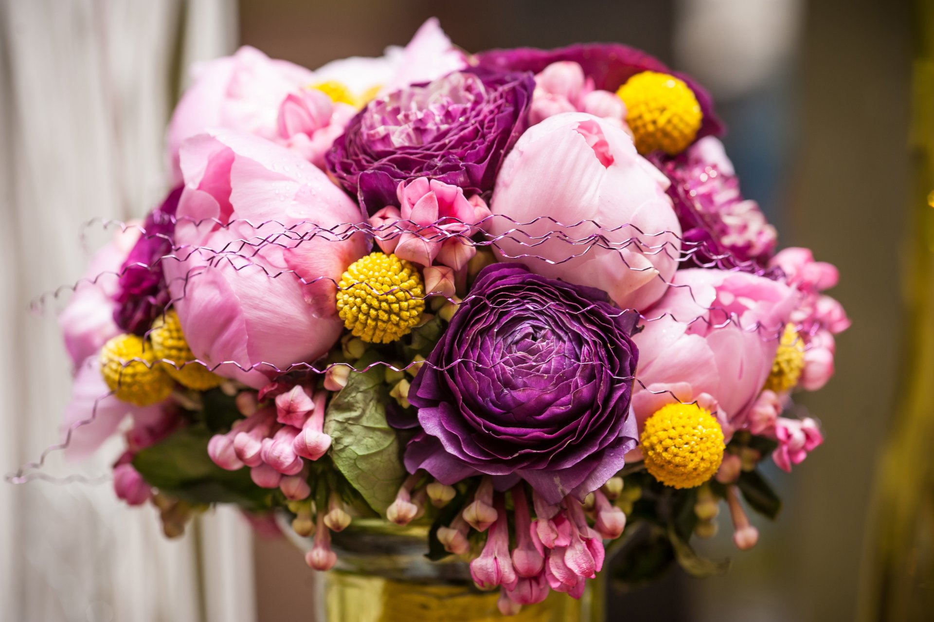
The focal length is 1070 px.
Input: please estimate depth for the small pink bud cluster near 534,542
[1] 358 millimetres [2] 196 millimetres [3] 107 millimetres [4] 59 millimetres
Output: 1
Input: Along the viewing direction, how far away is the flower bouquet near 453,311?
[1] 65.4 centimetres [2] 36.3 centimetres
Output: 2
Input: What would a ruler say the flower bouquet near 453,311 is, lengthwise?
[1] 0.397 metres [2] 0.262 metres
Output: 2
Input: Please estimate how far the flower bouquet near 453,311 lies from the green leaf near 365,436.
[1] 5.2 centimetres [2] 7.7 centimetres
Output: 1
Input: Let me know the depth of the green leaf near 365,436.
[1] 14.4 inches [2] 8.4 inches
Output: 1
